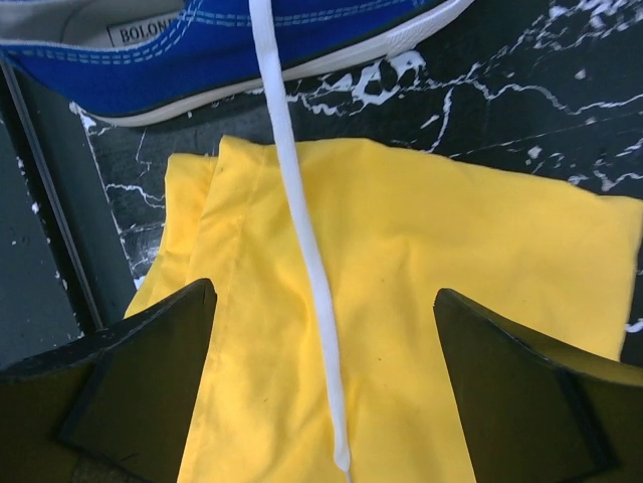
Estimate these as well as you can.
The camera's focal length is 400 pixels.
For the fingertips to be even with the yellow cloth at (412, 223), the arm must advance 6cm.
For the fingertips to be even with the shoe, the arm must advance 9cm.
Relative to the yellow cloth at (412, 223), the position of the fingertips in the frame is lower.
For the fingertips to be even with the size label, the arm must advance 14cm.
